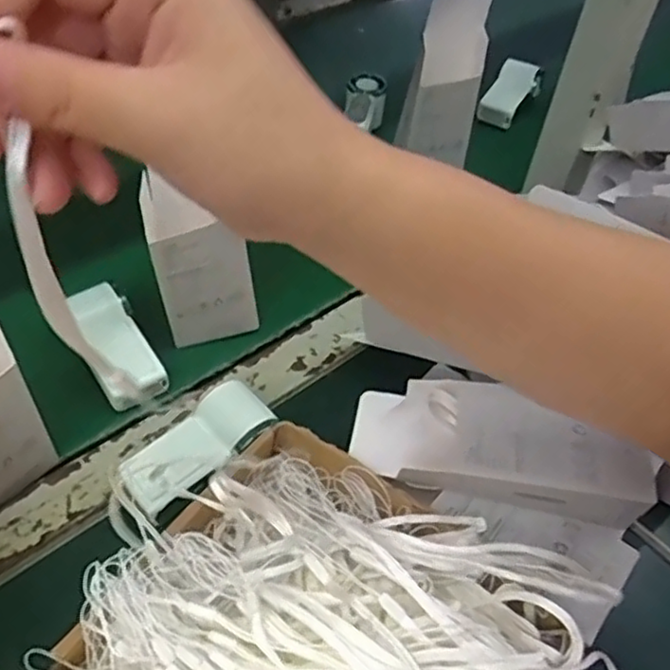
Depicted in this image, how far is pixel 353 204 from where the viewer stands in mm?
210

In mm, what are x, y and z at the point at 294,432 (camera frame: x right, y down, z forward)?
(-23, 56, 388)

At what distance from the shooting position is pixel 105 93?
0.170 meters

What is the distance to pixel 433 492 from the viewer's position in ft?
1.253

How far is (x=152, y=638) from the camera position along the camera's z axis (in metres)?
0.277

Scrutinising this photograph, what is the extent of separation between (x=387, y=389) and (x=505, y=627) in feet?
0.498

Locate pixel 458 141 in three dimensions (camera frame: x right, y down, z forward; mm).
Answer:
(114, -178, 634)

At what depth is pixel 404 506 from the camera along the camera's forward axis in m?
0.363

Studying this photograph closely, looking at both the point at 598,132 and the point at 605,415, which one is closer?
the point at 605,415

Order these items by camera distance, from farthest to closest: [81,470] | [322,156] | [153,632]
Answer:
[81,470]
[153,632]
[322,156]

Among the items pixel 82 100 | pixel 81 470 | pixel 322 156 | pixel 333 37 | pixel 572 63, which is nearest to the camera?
pixel 82 100

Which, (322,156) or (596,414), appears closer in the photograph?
(322,156)

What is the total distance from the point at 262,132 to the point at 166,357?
12.78 inches

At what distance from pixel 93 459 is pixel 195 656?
0.182 meters

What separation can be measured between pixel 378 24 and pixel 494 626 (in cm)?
79.8

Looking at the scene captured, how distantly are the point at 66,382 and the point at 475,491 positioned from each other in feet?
0.876

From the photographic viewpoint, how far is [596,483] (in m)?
0.339

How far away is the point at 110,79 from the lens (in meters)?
0.171

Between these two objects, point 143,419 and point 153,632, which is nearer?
point 153,632

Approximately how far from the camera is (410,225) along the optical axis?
221mm

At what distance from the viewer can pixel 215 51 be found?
7.02 inches

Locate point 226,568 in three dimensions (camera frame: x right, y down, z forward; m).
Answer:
(-0.049, 0.106, 0.308)

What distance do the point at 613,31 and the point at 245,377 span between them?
36.8 centimetres
